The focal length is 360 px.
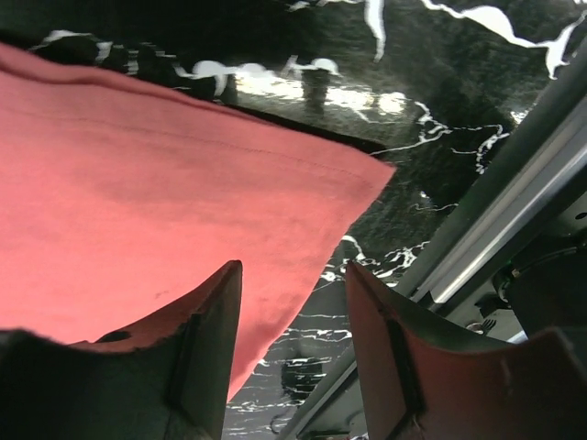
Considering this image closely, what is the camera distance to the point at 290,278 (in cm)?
22.8

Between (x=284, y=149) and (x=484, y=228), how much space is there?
157mm

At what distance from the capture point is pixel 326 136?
15.7 centimetres

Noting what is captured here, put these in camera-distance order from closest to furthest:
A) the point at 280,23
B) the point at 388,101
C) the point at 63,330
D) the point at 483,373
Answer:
1. the point at 483,373
2. the point at 280,23
3. the point at 388,101
4. the point at 63,330

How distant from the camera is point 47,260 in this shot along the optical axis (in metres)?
0.199

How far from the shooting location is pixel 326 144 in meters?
0.157

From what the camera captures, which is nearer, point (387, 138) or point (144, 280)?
point (387, 138)

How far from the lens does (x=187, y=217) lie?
18.5cm

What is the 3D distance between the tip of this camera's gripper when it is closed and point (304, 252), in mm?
65

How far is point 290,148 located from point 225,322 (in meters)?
0.079

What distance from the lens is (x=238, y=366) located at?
12.09 inches

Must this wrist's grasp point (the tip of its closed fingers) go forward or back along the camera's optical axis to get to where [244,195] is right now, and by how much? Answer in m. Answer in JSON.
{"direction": "forward", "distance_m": 0.027}

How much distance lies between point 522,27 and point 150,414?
6.46 inches

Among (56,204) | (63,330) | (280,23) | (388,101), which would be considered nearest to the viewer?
(280,23)

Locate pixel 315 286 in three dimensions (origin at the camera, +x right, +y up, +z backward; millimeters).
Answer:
(13, -44, -252)

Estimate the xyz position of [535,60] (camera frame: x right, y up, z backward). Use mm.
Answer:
(93, 64, -139)

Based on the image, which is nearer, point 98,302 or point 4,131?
point 4,131

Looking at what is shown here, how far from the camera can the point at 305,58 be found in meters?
0.130

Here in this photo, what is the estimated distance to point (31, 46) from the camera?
118 millimetres

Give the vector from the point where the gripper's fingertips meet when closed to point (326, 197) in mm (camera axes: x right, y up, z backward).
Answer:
(16, 33, -32)

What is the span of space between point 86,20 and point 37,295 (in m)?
0.183

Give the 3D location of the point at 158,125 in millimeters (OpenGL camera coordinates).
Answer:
(-56, 40, -143)

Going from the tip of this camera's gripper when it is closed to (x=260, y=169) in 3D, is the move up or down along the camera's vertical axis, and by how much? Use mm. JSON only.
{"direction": "up", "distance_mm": 44}

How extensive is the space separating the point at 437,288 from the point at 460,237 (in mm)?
52

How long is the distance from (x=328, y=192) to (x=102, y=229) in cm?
11.9

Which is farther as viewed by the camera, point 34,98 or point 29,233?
point 29,233

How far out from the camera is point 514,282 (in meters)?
0.230
